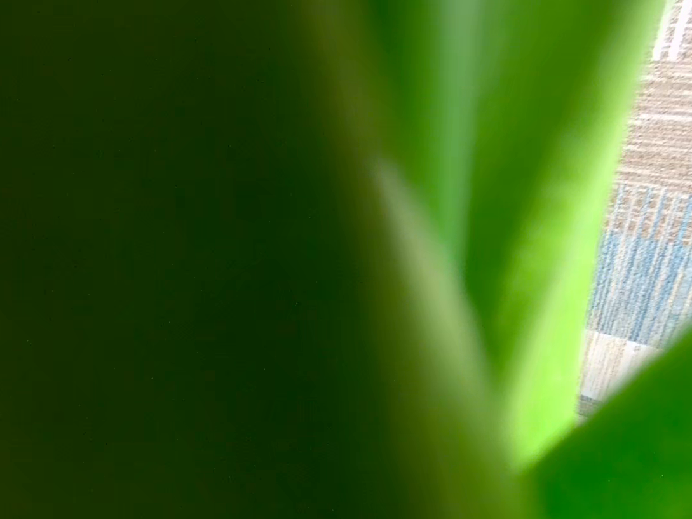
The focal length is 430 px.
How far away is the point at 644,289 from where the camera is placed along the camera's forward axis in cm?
54.0

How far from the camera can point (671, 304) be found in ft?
1.728

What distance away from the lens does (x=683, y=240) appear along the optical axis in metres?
0.497

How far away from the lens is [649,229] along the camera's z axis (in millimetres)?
514
